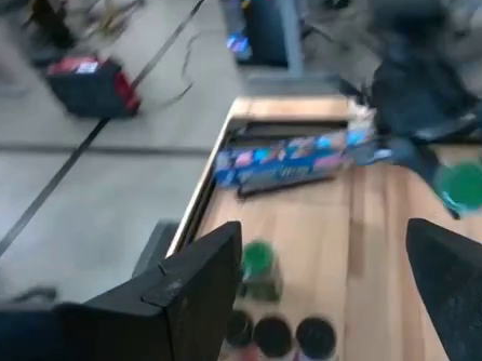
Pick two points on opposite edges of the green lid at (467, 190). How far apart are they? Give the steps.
Real span: about 4.2 cm
Endpoints: (459, 162), (474, 211)
Span in pixels = sqrt((474 - 459)^2 + (211 - 162)^2) = 51 px
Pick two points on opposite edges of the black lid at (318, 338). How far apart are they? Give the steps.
Real span: about 4.1 cm
Endpoints: (296, 338), (335, 338)
Span in pixels = 335 - 296 = 39 px
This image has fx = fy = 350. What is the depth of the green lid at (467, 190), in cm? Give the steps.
Distance from the camera = focal length * real span / span in pixels = 350 * 4.2 / 51 = 28.8 cm
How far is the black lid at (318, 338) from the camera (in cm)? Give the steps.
Distance from the camera = focal length * real span / span in pixels = 350 * 4.1 / 39 = 36.8 cm
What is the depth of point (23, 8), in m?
2.995
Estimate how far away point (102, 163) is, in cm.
214.1
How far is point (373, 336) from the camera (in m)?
0.508
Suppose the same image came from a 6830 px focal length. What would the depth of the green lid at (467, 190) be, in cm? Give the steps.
Distance from the camera = focal length * real span / span in pixels = 6830 * 4.2 / 51 = 562.5 cm
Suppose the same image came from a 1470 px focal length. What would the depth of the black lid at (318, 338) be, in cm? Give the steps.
Distance from the camera = focal length * real span / span in pixels = 1470 * 4.1 / 39 = 154.5 cm
